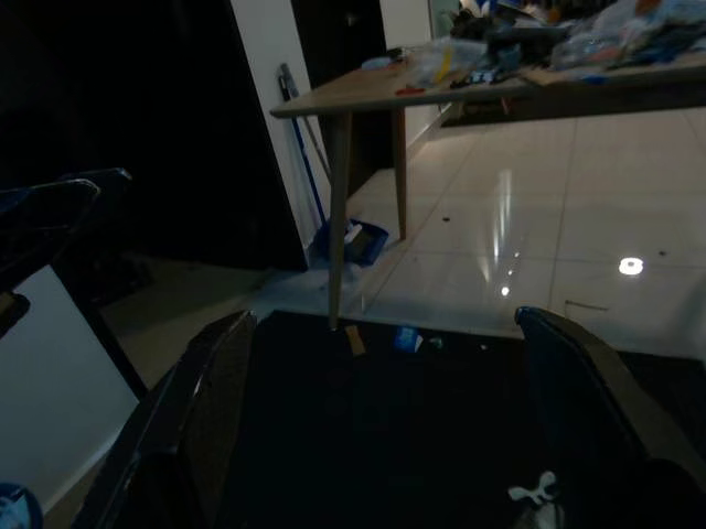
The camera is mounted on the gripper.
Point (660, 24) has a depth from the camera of 83.1 cm.
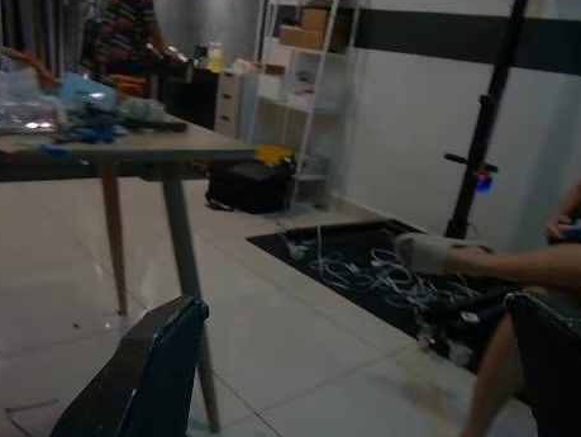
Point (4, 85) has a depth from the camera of 105.4 cm.
